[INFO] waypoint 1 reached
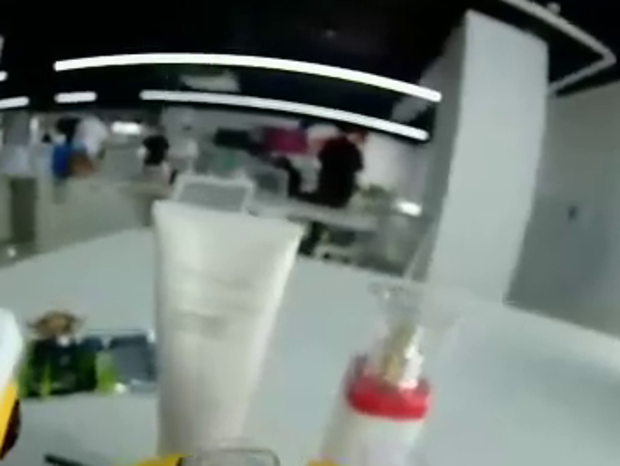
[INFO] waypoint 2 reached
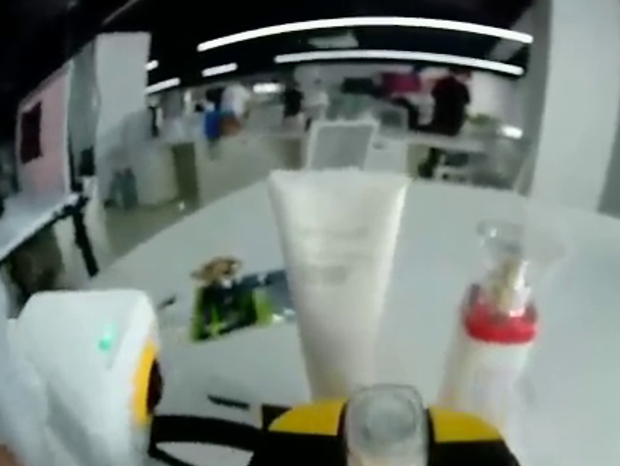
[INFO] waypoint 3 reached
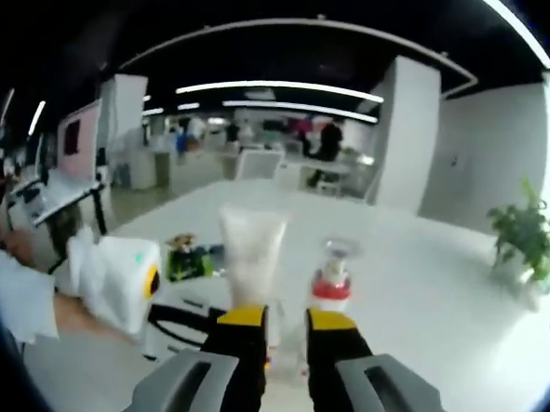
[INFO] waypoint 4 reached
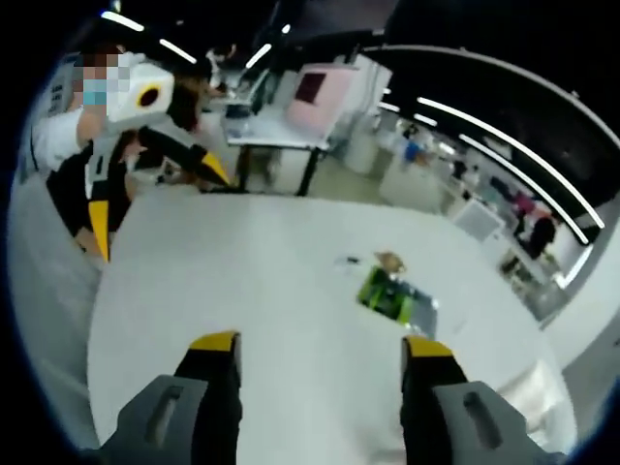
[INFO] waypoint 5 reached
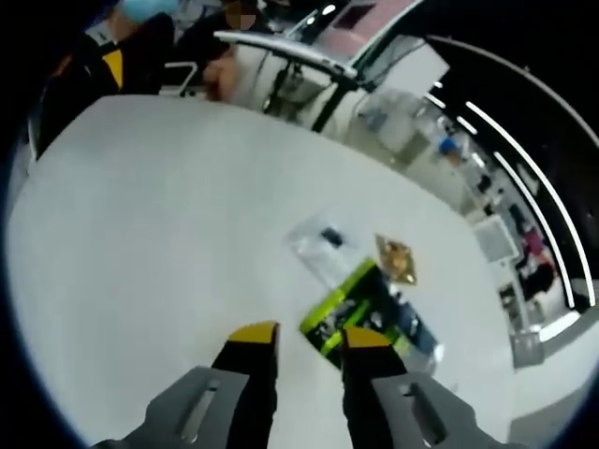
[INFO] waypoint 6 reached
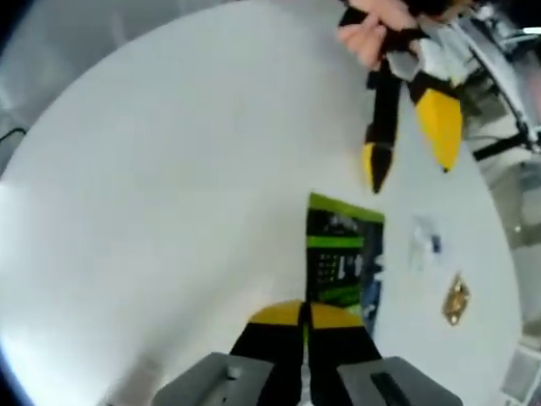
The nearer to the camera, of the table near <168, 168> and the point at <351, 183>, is the table near <168, 168>.
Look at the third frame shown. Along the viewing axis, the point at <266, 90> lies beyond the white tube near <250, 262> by 11.3 feet.
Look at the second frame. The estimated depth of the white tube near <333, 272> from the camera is 0.5 feet.
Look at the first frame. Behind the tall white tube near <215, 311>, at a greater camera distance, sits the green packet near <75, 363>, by 0.5 feet.
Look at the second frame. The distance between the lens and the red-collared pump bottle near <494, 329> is 0.4 feet.
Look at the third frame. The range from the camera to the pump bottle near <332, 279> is 0.6 feet.
